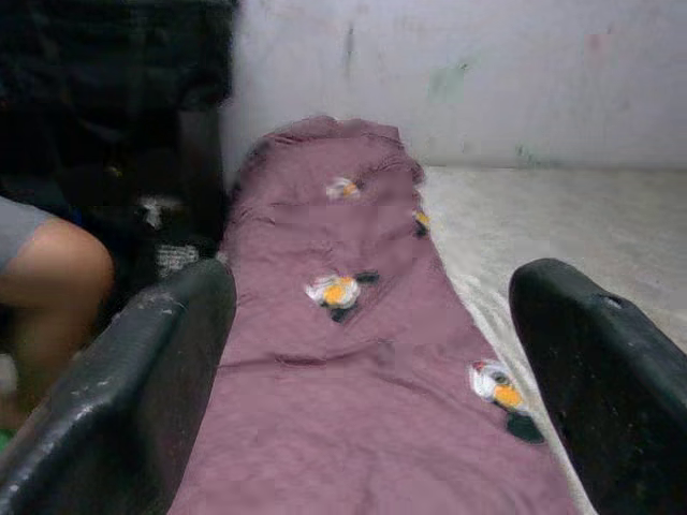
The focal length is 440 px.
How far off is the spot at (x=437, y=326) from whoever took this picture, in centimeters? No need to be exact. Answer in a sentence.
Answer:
The spot at (x=437, y=326) sits 68 centimeters from the camera.
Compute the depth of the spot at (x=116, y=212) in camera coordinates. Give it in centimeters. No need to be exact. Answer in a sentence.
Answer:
The depth of the spot at (x=116, y=212) is 105 centimeters.
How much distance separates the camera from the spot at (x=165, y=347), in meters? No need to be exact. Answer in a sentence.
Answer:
The spot at (x=165, y=347) lies at roughly 0.06 meters from the camera.
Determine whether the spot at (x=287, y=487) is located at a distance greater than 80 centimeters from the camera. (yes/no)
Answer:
No
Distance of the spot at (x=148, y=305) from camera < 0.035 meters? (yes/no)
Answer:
No
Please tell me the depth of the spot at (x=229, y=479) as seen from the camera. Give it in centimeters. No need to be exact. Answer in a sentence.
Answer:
The camera is separated from the spot at (x=229, y=479) by 46 centimeters.
